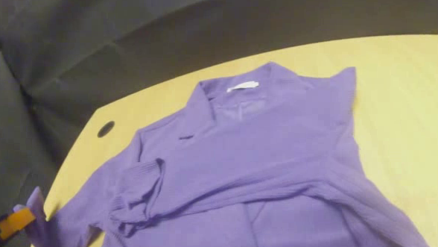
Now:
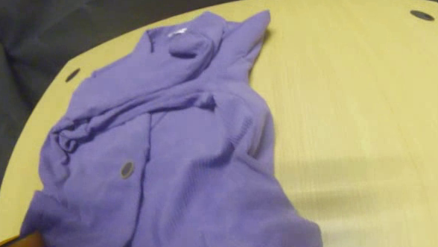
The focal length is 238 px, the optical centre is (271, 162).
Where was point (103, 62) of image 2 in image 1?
[147, 118]
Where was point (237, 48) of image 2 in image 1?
[334, 119]
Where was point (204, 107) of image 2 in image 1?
[318, 198]
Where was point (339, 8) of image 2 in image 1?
[406, 58]
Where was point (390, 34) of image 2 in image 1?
out of view
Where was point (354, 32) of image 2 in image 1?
[435, 90]
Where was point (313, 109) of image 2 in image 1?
[437, 195]
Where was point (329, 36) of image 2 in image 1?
[416, 97]
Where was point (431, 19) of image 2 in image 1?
out of view
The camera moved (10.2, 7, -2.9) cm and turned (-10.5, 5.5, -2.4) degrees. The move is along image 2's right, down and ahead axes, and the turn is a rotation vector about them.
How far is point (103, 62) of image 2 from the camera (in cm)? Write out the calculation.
Match in image 1: (147, 118)
Lens distortion: too large to triangulate
Depth ≈ 44.7 cm
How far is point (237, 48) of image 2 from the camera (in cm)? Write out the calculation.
Match in image 1: (334, 119)
Lens distortion: too large to triangulate
Depth ≈ 28.9 cm
